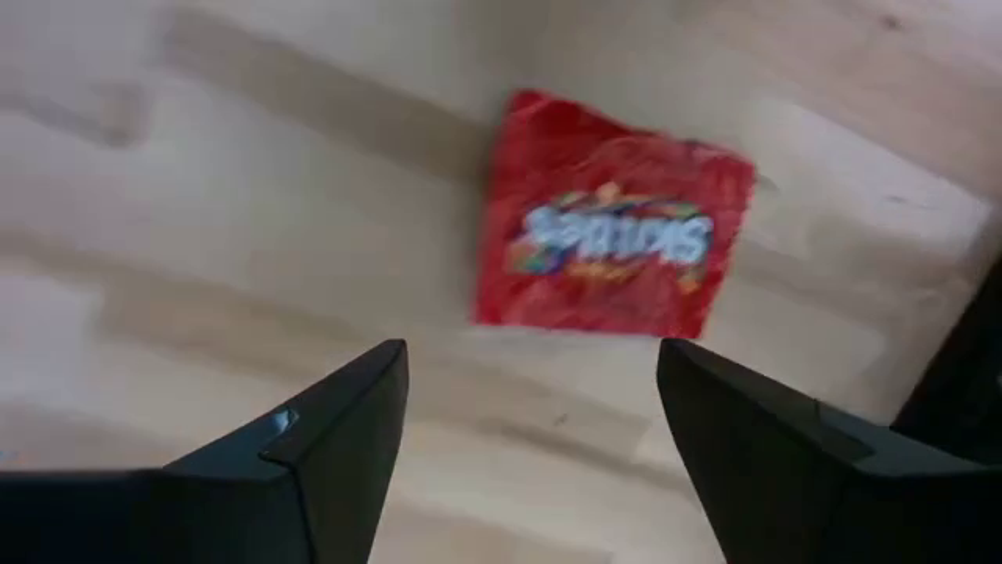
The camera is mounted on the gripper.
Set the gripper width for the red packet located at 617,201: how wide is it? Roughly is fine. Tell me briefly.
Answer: Just about 79 mm.
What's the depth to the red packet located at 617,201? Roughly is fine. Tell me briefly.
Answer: 153 mm, roughly.
